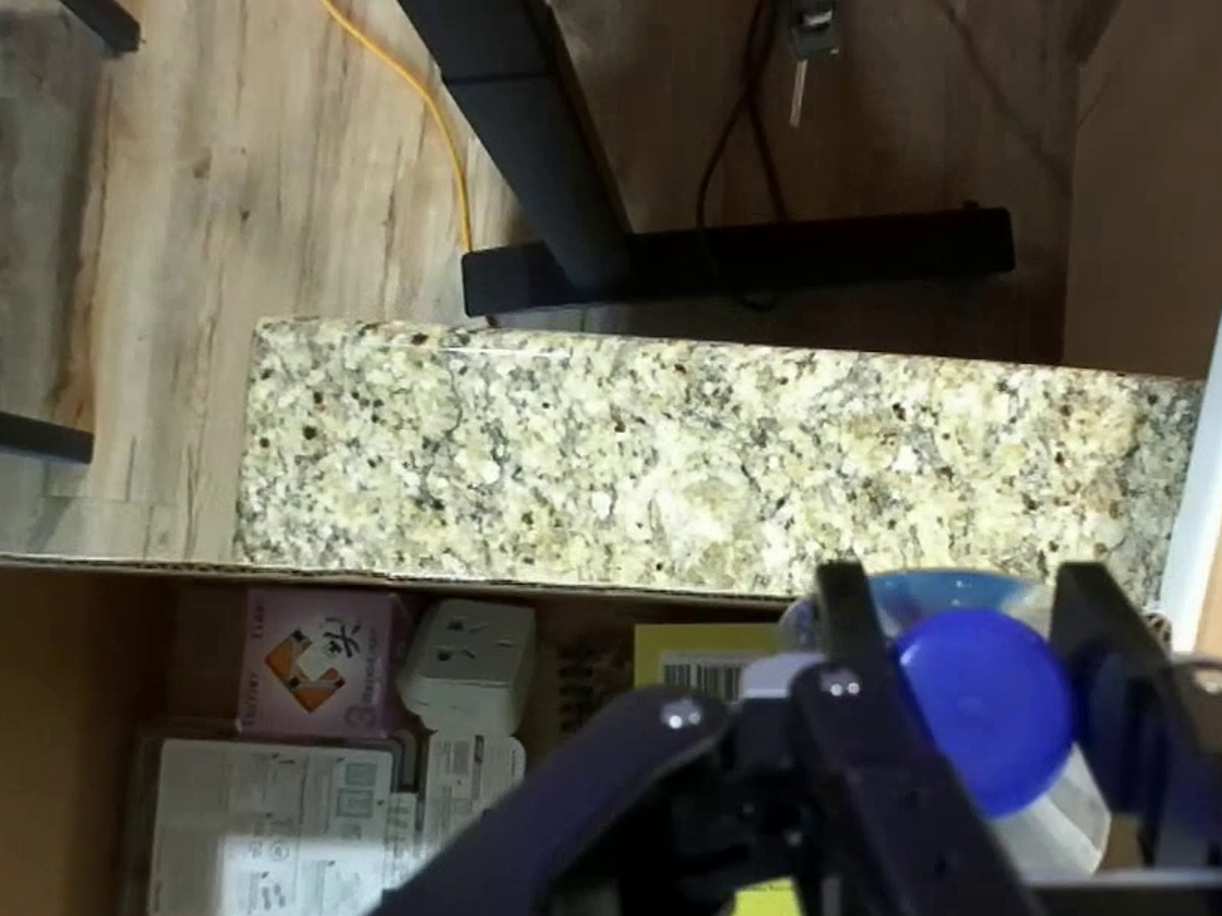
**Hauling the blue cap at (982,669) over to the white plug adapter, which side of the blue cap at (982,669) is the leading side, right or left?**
Left.

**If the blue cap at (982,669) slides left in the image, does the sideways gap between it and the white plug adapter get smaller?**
Yes.

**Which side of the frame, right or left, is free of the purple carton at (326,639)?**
Right.

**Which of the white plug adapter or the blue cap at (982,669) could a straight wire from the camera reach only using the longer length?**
The white plug adapter.

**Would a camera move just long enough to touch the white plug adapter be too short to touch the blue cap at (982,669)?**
No.

